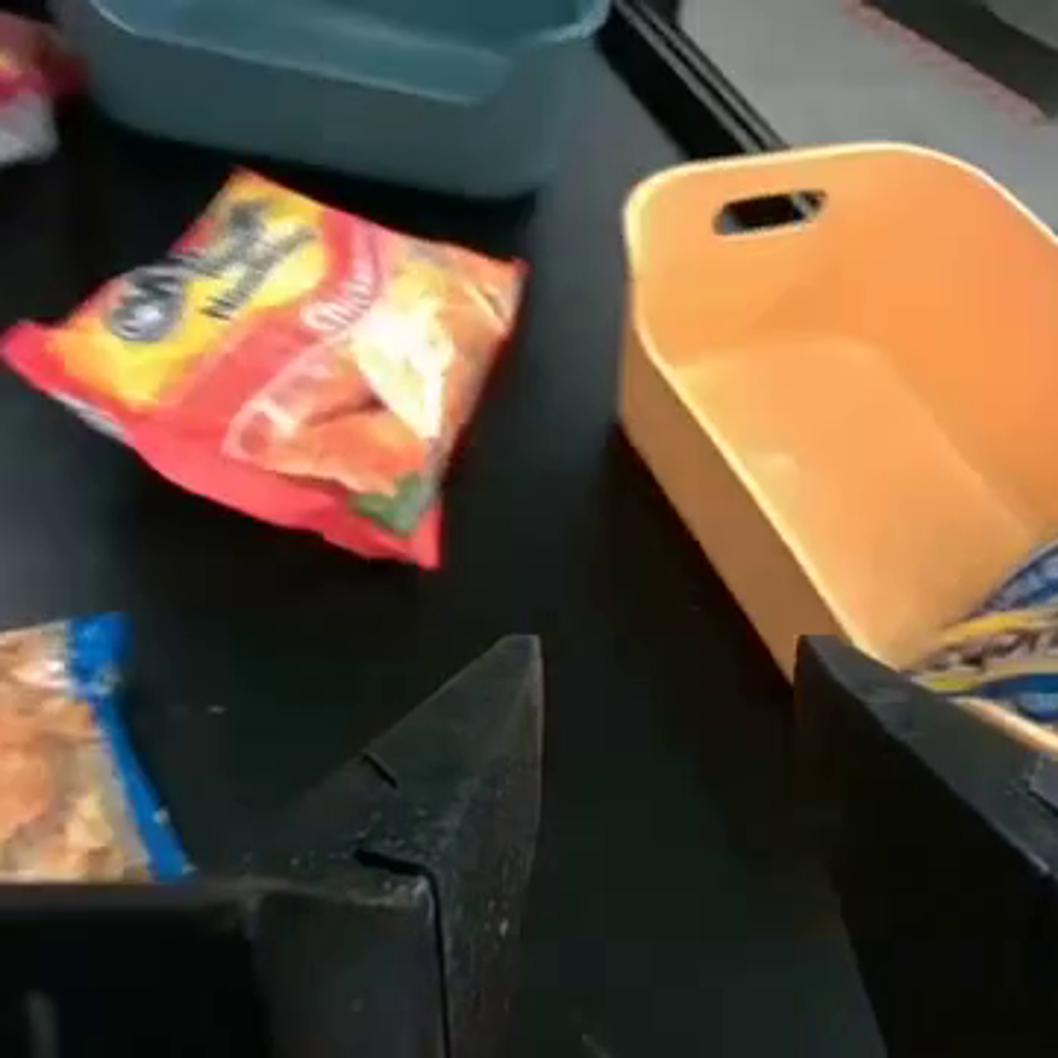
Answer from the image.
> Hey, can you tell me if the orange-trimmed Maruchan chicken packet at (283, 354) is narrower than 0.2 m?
Yep
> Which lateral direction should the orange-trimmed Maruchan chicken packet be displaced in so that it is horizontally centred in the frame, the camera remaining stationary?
Right
